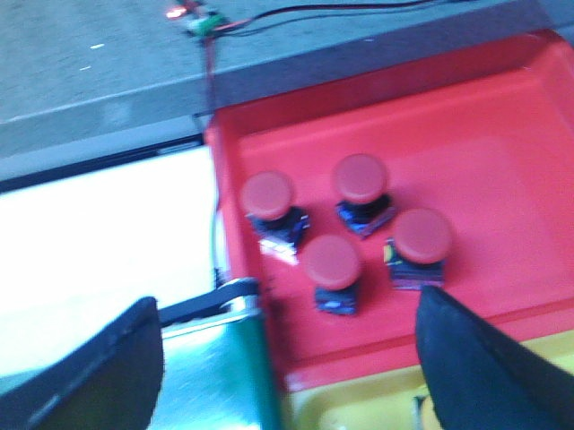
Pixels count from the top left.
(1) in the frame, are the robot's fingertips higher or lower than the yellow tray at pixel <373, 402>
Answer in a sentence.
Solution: In the frame, the robot's fingertips appear higher than the yellow tray at pixel <373, 402>.
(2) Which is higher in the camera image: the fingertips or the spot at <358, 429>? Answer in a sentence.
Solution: In the camera image, the fingertips appear higher than the spot at <358, 429>.
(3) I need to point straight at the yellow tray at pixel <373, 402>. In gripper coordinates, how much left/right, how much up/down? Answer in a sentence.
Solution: Shift 2.3 inches right and 6.5 inches down.
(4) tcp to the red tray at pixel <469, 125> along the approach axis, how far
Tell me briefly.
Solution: 11.8 inches from the fingertips.
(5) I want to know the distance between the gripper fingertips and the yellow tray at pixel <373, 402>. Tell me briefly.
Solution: approx 8.8 inches
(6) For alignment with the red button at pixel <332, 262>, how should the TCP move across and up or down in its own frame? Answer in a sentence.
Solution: It's 1.0 inches right and 2.4 inches down.
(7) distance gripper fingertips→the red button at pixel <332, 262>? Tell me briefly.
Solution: Roughly 6.4 inches.
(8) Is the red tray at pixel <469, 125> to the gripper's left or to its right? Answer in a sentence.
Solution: I'd say right.
